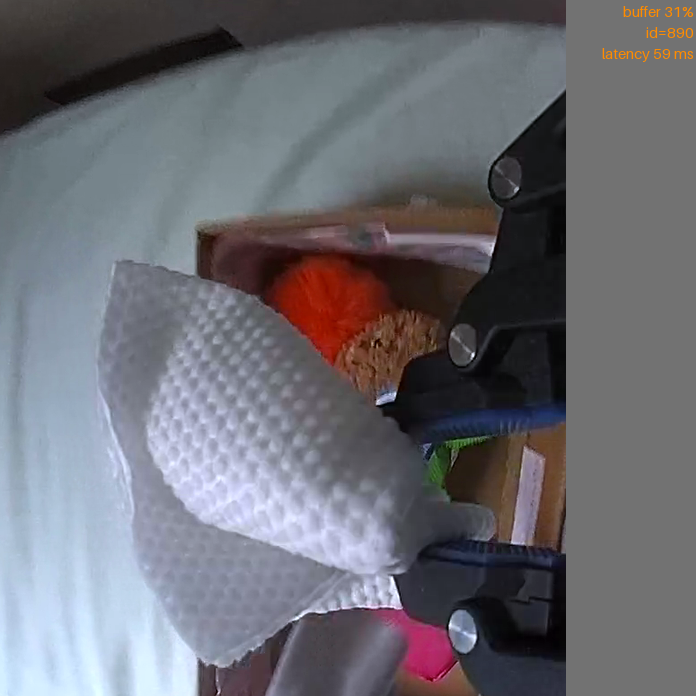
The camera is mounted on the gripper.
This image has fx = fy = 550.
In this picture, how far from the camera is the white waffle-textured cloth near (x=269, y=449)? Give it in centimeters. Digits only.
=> 9.6
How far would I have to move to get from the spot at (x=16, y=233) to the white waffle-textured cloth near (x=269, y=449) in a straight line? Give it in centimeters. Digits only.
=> 38.3
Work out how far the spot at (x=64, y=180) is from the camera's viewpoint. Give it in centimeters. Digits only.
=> 38.4
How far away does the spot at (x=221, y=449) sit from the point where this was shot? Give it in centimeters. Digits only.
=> 10.1
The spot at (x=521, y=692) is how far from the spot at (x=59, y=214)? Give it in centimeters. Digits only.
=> 41.1
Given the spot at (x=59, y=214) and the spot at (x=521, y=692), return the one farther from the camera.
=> spot at (x=59, y=214)
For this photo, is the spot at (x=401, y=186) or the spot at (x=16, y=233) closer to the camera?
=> spot at (x=401, y=186)
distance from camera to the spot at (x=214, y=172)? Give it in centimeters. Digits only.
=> 34.7
